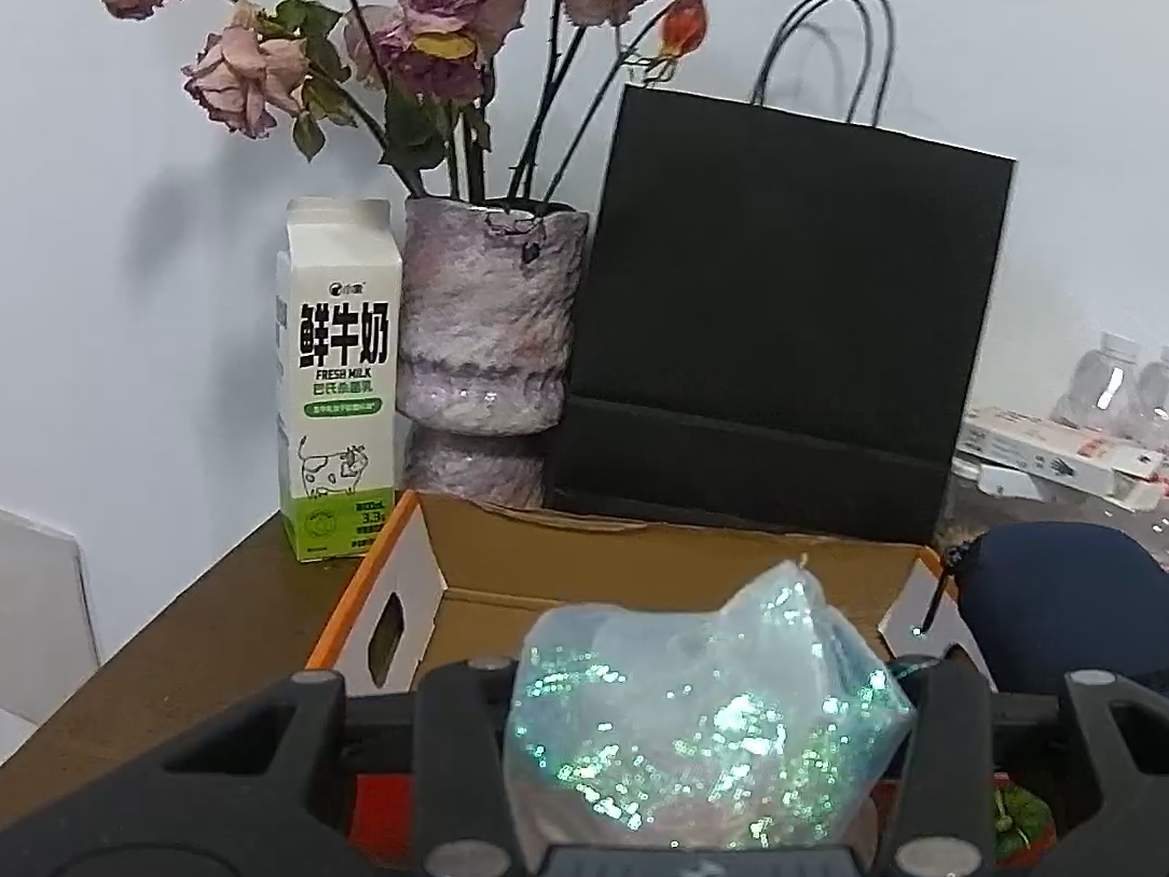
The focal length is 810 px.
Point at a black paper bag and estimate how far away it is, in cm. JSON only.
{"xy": [784, 291], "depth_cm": 48.9}
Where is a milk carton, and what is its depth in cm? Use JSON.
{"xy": [341, 252], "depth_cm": 44.8}
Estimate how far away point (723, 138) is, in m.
0.47
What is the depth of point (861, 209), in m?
0.47
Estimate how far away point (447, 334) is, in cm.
48.3
